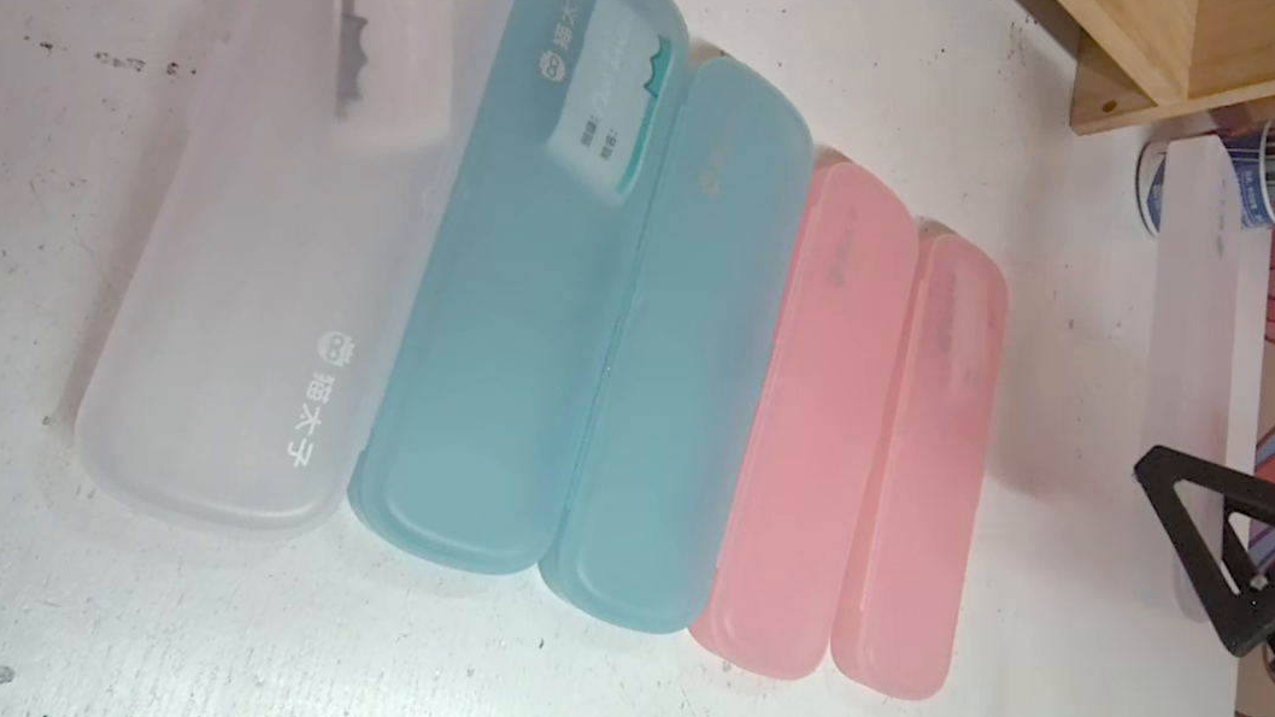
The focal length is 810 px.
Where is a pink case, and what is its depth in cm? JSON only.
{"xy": [817, 425], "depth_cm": 37.4}
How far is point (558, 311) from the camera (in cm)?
29.0
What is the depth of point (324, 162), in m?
0.25
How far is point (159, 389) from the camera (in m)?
0.22
